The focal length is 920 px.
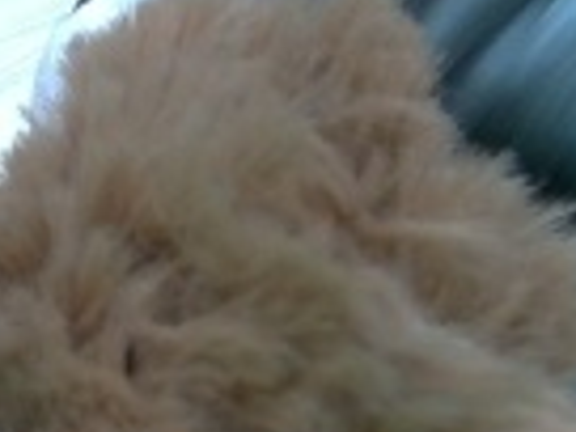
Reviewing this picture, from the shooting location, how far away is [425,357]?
69mm

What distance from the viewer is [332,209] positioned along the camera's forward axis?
7.7cm

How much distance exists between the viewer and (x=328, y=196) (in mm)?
77

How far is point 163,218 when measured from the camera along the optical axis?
0.07 meters

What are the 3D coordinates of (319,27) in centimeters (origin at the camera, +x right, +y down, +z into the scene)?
(0.2, -1.8, 8.9)

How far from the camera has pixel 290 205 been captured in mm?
76

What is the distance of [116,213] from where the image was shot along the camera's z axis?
7.2cm

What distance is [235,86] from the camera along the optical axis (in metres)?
0.08

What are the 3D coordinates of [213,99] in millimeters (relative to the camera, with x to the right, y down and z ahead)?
(-7, -10, 80)

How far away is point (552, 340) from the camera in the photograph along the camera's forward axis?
7.7cm

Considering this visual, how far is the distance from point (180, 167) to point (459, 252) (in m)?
0.02

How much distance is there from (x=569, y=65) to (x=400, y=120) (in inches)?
1.55

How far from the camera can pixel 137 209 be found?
7.3 cm

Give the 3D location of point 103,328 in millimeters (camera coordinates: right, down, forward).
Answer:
(-14, 8, 68)
